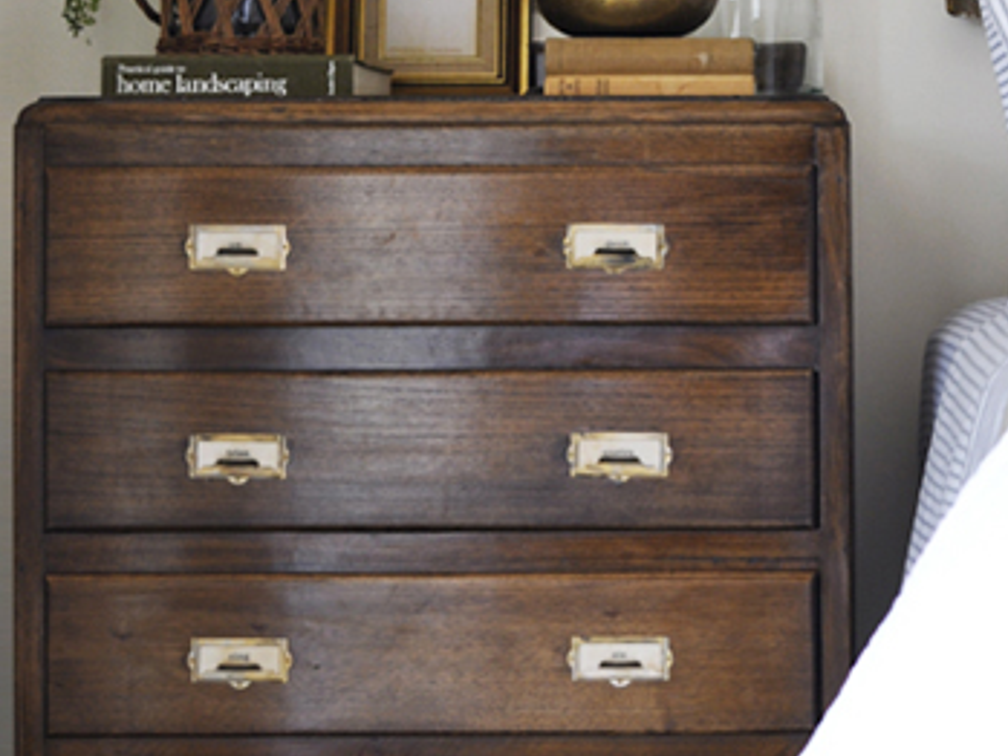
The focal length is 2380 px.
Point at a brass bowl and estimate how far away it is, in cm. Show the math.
Pixel: (628, 10)
Endpoints: (541, 10), (714, 10)
Size in pixels = 714 - 541 = 173 px
True size ≈ 16.0 cm
Distance from the camera = focal length × true size / size in pixels = 2380 × 16.0 / 173 = 220.1 cm
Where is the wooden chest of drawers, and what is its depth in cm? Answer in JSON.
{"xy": [408, 567], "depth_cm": 199.3}
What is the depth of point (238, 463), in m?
2.005
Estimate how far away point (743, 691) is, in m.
1.996
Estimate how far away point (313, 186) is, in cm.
201.3
